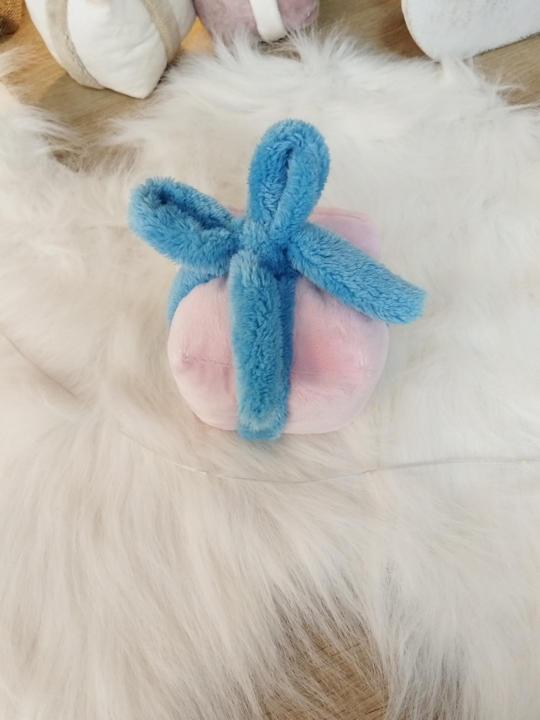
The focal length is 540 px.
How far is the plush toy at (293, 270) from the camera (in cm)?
31.6
